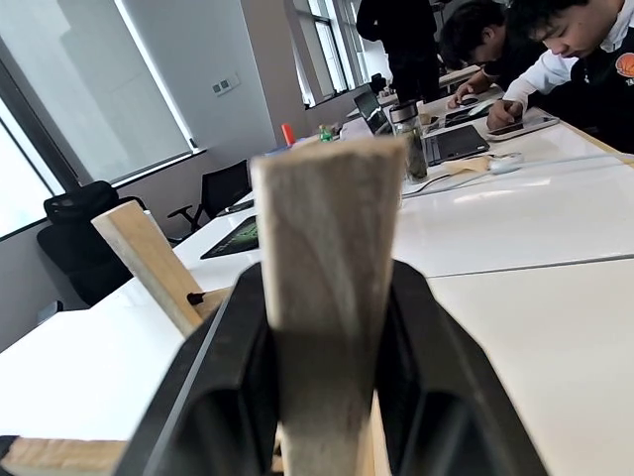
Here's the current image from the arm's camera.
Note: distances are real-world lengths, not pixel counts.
Q: Length of the straight line joining the point at x=527, y=266 and the point at x=564, y=190?
A: 219 mm
Q: What's the distance from my viewpoint to the point at x=314, y=256?
A: 58 mm
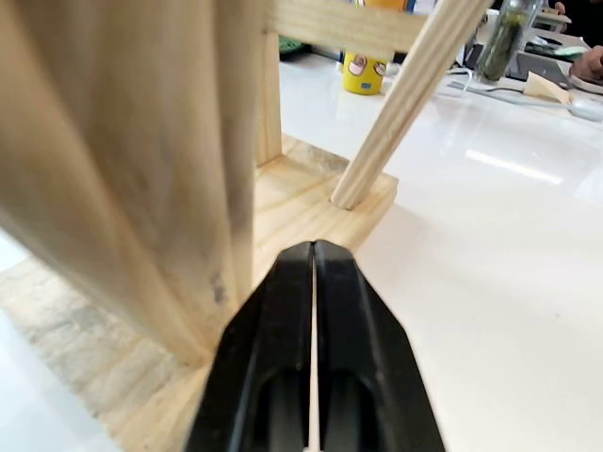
Q: Length of the straight line joining the point at x=489, y=350 and the point at x=14, y=435?
A: 232 mm
Q: What's the distance from my viewpoint to the point at x=268, y=203?
A: 214 mm
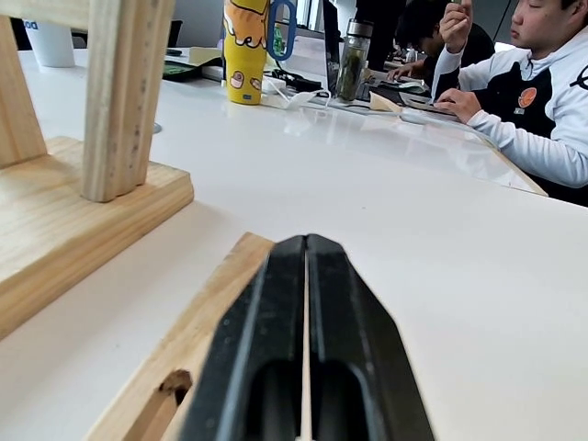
Q: Length of the straight line joining the point at x=406, y=299 and the point at x=465, y=382?
A: 54 mm
Q: What's the distance from my viewpoint to the point at x=465, y=382?
A: 140 mm
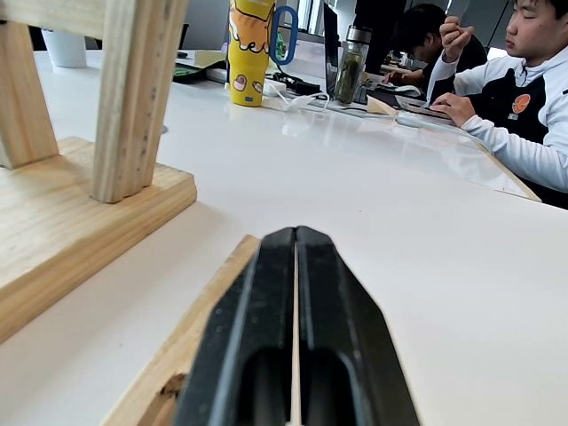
Q: Length of the straight line joining the point at x=269, y=145 and the point at x=146, y=30?
A: 263 mm
Q: What's the distance from my viewpoint to the point at x=269, y=145?
A: 394 mm
